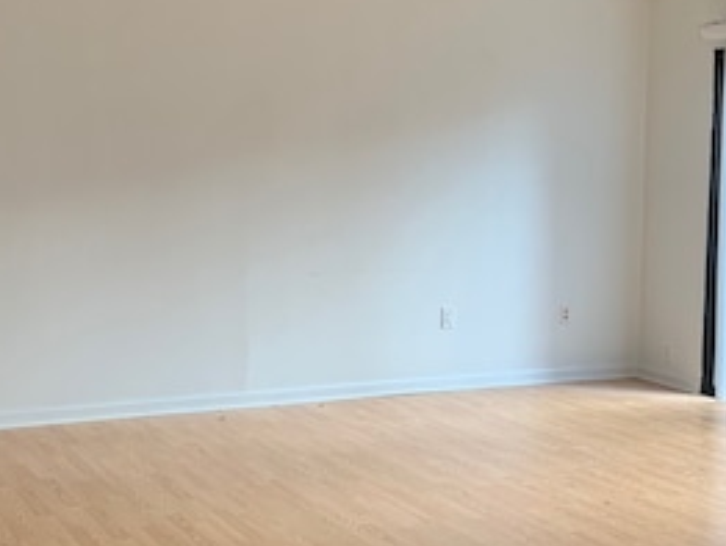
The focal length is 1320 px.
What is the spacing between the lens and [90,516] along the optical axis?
5.07 metres

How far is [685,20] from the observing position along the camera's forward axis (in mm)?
7704

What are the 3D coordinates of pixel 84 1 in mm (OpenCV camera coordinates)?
(-1368, -1333, 6535)

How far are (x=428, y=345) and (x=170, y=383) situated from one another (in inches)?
60.7

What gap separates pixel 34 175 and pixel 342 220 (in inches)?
66.4

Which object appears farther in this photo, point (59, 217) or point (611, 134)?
point (611, 134)

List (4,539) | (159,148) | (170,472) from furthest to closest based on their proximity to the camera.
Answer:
(159,148) → (170,472) → (4,539)

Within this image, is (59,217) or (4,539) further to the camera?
(59,217)

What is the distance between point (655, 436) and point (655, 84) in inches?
96.2

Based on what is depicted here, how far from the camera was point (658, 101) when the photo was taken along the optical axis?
7.98m

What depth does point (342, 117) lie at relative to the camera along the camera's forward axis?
7.22 m

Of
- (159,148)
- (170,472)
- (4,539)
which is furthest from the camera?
(159,148)

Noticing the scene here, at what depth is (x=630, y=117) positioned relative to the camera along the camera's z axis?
26.4ft

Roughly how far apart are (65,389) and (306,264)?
1.44 metres

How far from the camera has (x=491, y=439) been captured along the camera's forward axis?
6497 millimetres

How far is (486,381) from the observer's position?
782 cm

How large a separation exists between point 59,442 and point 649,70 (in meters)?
4.16

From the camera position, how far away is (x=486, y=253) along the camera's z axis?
303 inches

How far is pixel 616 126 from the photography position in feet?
26.2

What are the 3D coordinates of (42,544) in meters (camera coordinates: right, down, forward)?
(-1.14, 0.97, 4.73)

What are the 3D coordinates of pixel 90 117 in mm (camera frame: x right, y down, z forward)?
(-1357, -771, 6610)

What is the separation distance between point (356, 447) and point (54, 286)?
1.71 m

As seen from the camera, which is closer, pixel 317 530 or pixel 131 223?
pixel 317 530
